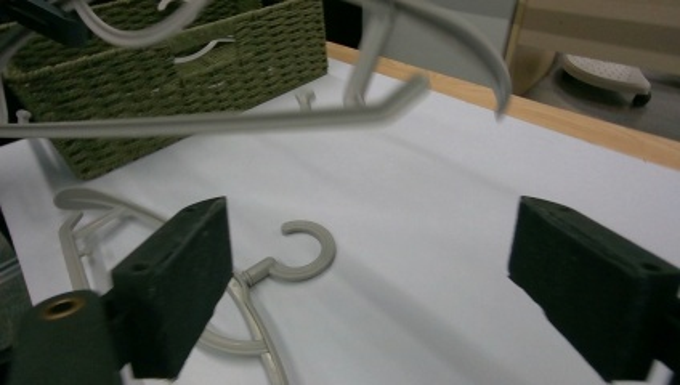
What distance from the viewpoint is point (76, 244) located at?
30.8 centimetres

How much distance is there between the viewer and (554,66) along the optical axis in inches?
70.43

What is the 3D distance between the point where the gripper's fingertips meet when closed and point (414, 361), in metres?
0.15

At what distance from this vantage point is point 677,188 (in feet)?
1.03

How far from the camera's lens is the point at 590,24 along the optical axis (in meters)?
1.15

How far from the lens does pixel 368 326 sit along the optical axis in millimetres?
242

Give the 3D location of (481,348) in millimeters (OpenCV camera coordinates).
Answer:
(92, 102, 224)

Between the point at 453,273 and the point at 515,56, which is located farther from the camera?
the point at 515,56

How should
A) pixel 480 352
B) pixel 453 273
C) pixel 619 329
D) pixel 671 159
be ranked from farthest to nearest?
1. pixel 671 159
2. pixel 453 273
3. pixel 480 352
4. pixel 619 329

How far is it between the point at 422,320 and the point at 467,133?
9.64 inches

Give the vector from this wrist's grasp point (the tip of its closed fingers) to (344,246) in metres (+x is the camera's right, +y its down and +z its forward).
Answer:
(-0.005, 0.040, 0.185)

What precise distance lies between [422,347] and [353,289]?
64 millimetres

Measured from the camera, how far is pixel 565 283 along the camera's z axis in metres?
0.07

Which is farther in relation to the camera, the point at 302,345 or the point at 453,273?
the point at 453,273

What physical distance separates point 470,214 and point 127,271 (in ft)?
0.96

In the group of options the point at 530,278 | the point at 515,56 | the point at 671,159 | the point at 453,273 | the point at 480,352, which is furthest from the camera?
the point at 515,56

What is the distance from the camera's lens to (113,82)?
369 millimetres

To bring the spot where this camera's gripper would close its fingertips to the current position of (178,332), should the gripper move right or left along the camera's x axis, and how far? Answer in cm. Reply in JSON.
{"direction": "left", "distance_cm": 4.1}

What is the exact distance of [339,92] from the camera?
0.51 metres

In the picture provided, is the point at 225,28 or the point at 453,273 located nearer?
the point at 453,273

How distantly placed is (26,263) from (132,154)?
15.3 cm

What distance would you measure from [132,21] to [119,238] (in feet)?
1.39

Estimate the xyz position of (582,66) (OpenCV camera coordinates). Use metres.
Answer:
(1.104, -0.569, 1.568)

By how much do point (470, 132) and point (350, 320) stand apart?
10.71 inches

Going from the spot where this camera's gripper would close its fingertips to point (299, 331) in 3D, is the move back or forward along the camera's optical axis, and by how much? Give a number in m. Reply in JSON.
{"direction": "forward", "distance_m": 0.131}

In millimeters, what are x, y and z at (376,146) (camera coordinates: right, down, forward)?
(42, -52, 403)

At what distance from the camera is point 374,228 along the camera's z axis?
0.31m
